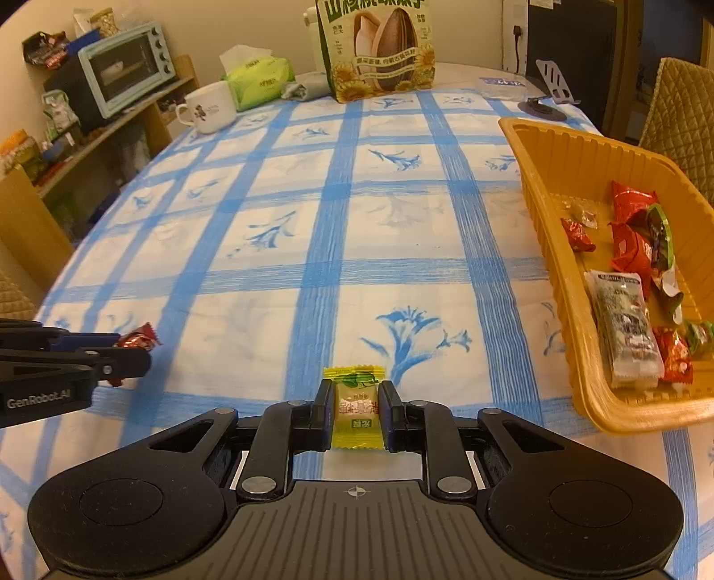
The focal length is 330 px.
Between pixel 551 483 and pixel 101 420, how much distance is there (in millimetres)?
272

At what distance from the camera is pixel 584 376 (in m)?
0.104

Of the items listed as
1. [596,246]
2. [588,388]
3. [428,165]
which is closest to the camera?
[588,388]

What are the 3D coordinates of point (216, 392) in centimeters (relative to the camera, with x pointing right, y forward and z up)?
(-8.8, 19.5, -5.3)

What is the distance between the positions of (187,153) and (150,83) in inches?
35.36

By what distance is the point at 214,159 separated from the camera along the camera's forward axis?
1.379ft

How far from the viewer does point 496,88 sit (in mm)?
444

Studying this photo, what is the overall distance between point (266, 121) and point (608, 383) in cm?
57.5

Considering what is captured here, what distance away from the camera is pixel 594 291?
18.4cm

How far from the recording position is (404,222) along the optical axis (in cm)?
26.9

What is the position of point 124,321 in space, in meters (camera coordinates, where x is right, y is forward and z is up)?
(-0.205, 0.246, -0.011)

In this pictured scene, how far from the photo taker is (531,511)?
0.148ft

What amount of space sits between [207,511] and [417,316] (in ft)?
0.587

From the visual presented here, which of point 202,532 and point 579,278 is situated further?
point 579,278

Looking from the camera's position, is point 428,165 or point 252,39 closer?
point 428,165

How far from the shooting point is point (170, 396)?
0.195 m

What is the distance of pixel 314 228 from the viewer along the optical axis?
0.279 m

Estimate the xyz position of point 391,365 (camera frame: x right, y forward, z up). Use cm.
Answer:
(2.1, 19.1, -3.3)

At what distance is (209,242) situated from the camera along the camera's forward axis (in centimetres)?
29.2

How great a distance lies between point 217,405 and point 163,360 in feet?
0.215

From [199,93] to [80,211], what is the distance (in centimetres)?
90.5

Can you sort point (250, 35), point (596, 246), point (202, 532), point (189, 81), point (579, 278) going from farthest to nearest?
point (189, 81), point (250, 35), point (596, 246), point (579, 278), point (202, 532)

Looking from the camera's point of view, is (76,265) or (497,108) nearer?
(76,265)
